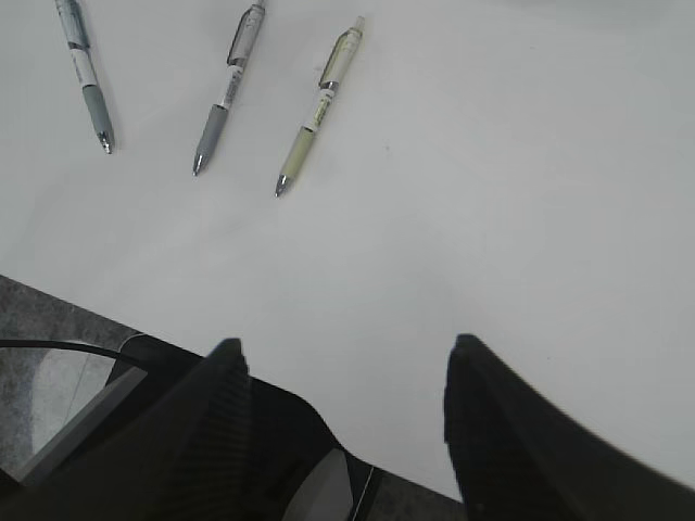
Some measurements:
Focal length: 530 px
more distant of the spot at pixel (566, 504) / the spot at pixel (236, 87): spot at pixel (236, 87)
distance the spot at pixel (236, 87) to the spot at pixel (217, 498) (m): 0.353
the spot at pixel (238, 269) depth (m): 0.397
camera range to the spot at pixel (490, 37) (m): 0.395
sensor-to-spot at pixel (666, 377) distance (m): 0.356
